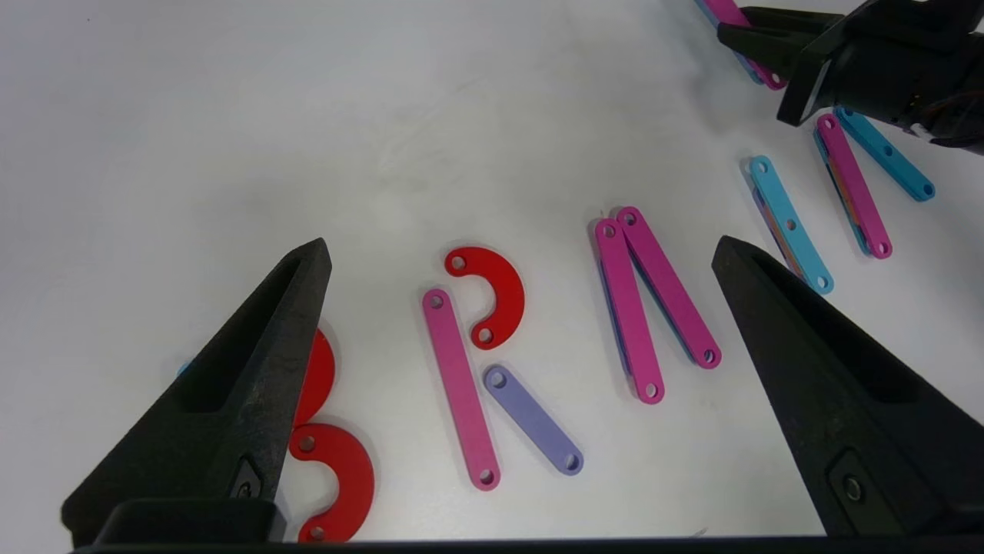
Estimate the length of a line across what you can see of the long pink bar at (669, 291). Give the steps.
Actual size ≈ 12.9 cm
Edges: (622, 209), (713, 367)
Apparent size = sqrt((713 - 622)^2 + (367 - 209)^2) = 182 px
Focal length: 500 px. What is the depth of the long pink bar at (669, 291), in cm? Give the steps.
Depth = focal length * actual size / apparent size = 500 * 12.9 / 182 = 35.4 cm
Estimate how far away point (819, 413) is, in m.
0.086
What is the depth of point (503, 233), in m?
0.342
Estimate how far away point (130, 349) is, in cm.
27.8
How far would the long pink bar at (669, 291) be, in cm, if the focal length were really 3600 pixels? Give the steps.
Depth = focal length * actual size / apparent size = 3600 * 12.9 / 182 = 255.2 cm
